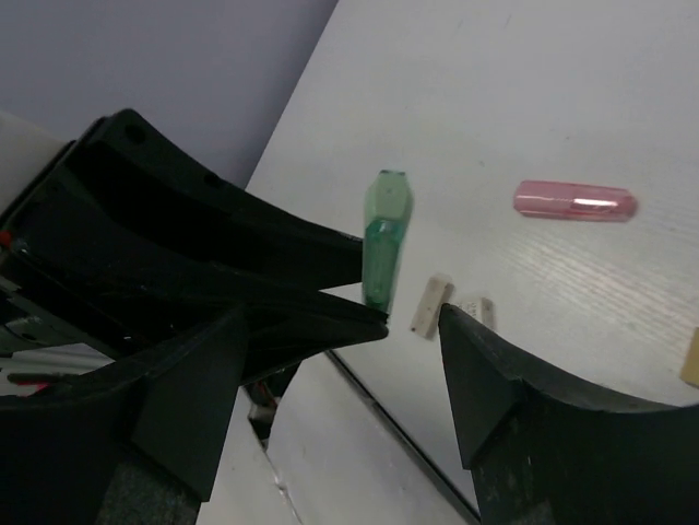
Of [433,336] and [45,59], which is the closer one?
[433,336]

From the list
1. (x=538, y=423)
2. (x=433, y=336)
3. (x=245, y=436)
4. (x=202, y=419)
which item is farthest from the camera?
(x=245, y=436)

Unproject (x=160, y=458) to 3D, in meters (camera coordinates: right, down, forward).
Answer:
(-0.039, 0.039, 0.084)

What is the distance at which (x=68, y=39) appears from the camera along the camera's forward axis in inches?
22.24

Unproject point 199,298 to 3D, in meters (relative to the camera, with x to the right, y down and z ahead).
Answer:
(-0.053, 0.013, 0.142)

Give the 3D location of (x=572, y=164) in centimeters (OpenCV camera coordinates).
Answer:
(16.7, -7.4, 33.2)

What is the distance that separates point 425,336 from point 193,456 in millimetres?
293

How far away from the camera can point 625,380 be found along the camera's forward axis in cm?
26.7

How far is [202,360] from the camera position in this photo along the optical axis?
10.5 centimetres

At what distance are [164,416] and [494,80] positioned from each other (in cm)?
42.2

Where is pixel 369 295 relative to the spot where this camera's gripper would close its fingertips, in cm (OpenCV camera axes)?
(1.0, -0.6, 0.8)

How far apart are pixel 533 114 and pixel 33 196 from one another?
36.3cm

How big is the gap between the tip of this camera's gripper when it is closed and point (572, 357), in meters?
0.216

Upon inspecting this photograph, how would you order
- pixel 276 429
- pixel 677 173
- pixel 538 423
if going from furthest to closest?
pixel 276 429 > pixel 677 173 > pixel 538 423

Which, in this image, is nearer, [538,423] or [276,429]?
[538,423]

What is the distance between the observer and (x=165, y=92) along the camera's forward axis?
0.651 meters

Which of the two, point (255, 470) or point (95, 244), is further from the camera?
point (255, 470)

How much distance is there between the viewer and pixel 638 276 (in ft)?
0.912

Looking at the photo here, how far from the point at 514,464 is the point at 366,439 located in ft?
1.140

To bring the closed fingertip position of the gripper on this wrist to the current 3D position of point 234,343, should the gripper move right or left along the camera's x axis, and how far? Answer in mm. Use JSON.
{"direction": "left", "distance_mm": 32}

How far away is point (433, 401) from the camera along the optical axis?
36.1cm

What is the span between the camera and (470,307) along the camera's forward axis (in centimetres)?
34.7

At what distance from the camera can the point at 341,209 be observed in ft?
1.728

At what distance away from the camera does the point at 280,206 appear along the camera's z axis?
636 mm

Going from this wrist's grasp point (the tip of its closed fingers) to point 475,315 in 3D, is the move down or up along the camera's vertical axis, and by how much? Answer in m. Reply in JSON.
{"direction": "down", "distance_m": 0.026}

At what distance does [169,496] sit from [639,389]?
275mm

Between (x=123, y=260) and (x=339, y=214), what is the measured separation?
1.309 feet
